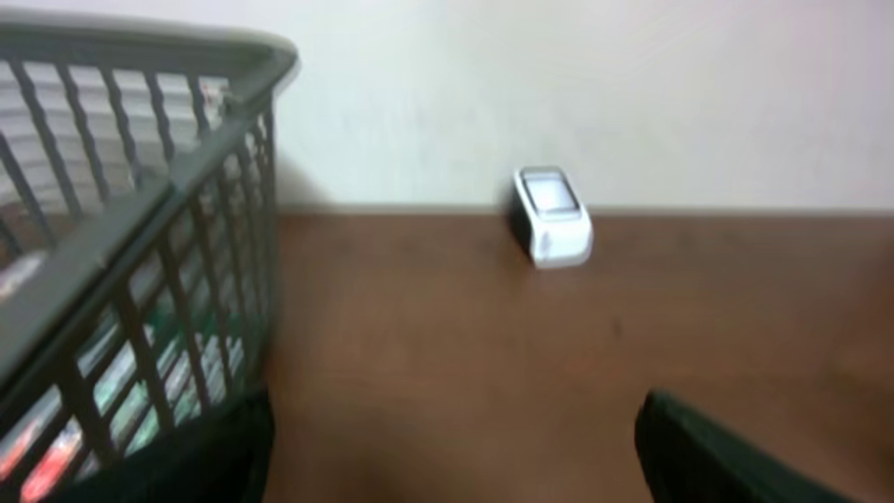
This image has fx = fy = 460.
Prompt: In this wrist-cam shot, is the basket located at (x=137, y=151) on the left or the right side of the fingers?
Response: Hmm, left.

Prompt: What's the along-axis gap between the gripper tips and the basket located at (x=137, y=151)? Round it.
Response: 13 in.

